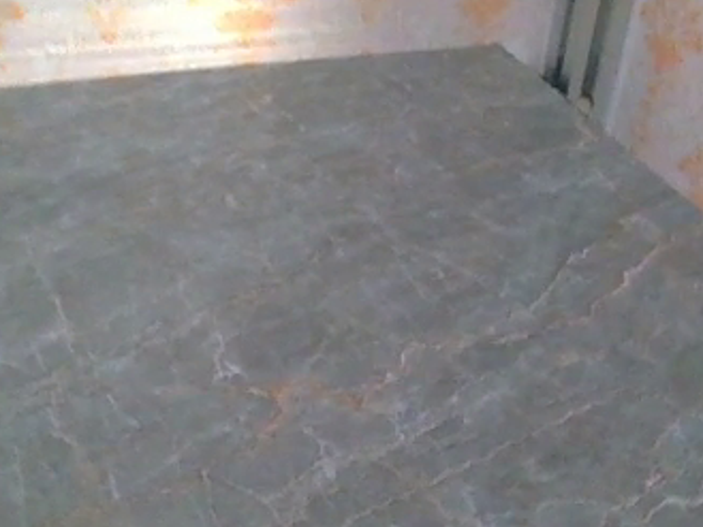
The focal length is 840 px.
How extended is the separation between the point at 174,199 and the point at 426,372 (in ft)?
0.475

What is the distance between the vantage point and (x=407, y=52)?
20.09 inches

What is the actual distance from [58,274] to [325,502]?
14.6 centimetres

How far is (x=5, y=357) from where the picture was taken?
0.906ft

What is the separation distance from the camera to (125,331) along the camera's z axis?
0.289m

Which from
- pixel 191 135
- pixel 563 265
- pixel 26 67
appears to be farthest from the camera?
pixel 26 67

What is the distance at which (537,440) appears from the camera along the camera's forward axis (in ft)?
0.833

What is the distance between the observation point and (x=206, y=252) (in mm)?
330

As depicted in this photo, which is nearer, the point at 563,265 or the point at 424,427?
the point at 424,427

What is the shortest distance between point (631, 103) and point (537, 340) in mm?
275

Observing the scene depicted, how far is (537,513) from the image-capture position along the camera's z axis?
0.754 feet

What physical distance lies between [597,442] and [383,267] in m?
0.111

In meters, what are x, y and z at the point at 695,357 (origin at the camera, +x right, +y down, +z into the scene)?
(0.121, 0.033, 0.289)

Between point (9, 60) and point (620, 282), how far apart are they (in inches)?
12.76

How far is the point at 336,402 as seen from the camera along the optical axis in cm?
26.4

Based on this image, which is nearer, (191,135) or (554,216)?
(554,216)

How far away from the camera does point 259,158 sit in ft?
1.294

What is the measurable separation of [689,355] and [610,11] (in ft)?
0.932

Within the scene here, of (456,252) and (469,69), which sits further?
(469,69)

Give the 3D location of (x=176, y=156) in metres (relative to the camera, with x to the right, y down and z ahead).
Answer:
(-0.080, -0.048, 0.393)

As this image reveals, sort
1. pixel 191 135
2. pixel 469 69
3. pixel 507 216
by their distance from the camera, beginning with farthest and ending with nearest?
1. pixel 469 69
2. pixel 191 135
3. pixel 507 216

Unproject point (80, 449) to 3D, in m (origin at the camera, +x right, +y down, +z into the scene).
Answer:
(-0.080, 0.055, 0.244)

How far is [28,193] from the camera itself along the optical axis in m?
0.361
